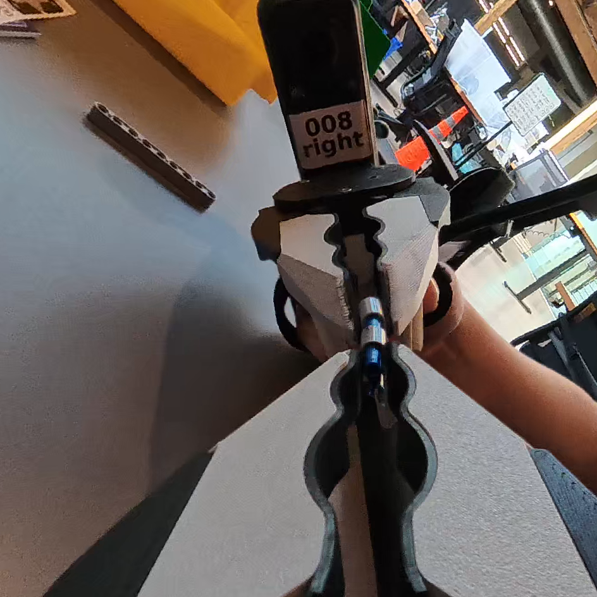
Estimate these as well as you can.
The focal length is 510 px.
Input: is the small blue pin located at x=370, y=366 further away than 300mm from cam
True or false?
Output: False
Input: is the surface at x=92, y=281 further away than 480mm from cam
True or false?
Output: False
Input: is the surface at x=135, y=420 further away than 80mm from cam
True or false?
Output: True
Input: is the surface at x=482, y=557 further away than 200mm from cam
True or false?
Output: False
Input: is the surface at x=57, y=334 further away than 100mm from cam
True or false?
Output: True
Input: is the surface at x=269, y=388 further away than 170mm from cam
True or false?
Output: True
